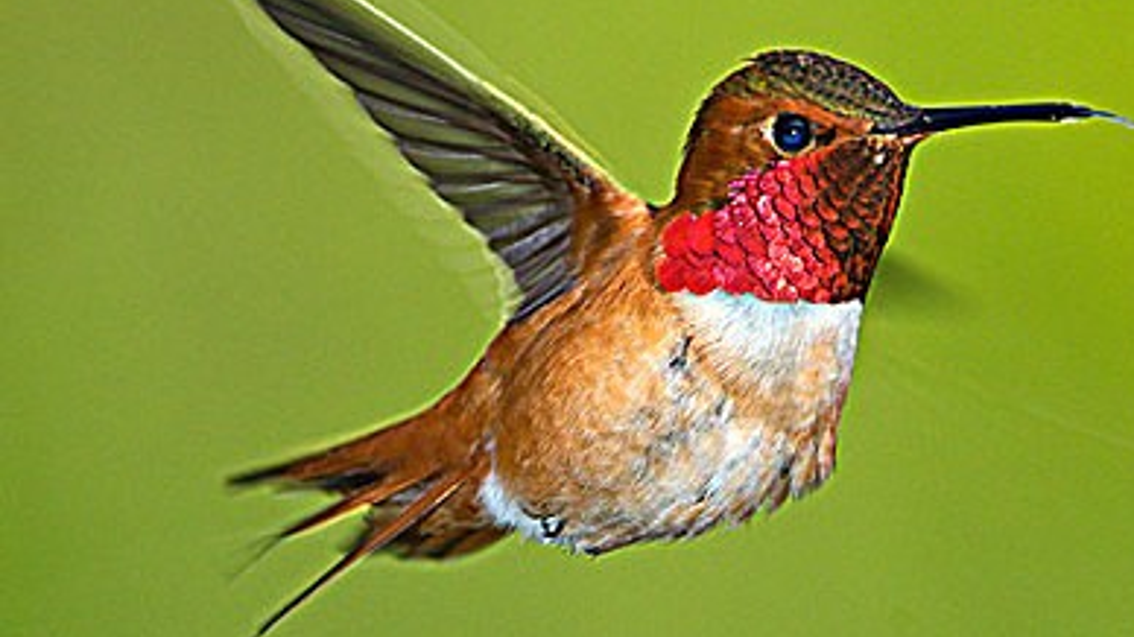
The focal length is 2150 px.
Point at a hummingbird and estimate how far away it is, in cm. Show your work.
Pixel: (618, 290)
Endpoints: (232, 483), (1109, 115)
Apparent span = √((1109 - 232)² + (483 - 115)²) = 951 px
True span ≈ 7.4 cm
Depth = focal length × true span / apparent span = 2150 × 7.4 / 951 = 16.7 cm
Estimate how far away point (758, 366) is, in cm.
16.6
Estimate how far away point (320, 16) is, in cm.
15.3
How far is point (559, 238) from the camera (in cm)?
18.2
